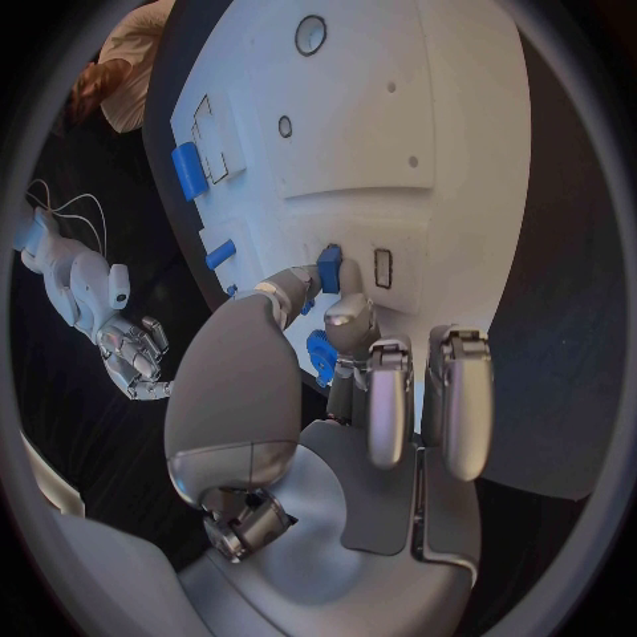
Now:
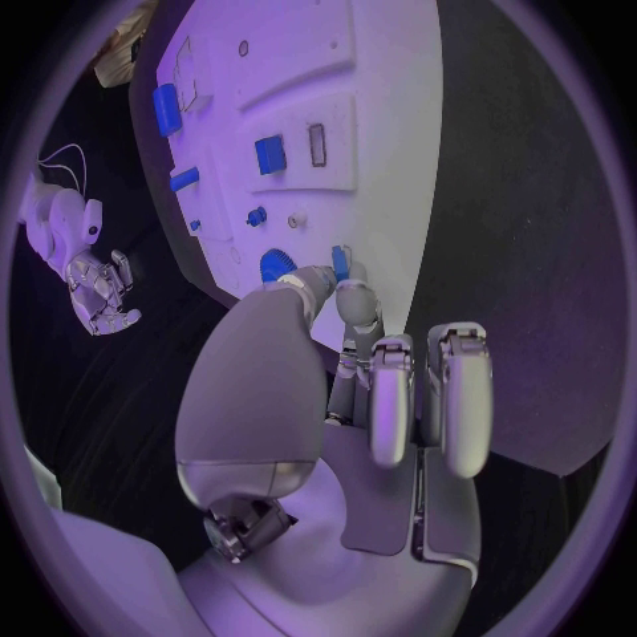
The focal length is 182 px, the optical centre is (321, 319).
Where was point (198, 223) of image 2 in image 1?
[235, 288]
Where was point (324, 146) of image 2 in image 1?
[391, 272]
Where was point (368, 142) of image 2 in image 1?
[437, 275]
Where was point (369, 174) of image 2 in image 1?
[433, 303]
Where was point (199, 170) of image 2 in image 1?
[235, 244]
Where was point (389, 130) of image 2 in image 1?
[460, 268]
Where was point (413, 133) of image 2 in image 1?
[482, 274]
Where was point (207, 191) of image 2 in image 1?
[246, 265]
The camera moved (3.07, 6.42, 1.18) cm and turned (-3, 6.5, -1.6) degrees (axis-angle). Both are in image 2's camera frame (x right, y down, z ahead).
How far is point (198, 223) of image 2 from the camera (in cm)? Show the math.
Match in image 1: (235, 288)
Lens distortion: too large to triangulate
Depth by eye: about 22.4 cm
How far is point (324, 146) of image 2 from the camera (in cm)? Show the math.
Match in image 1: (391, 272)
Lens distortion: too large to triangulate
Depth by eye: about 10.1 cm
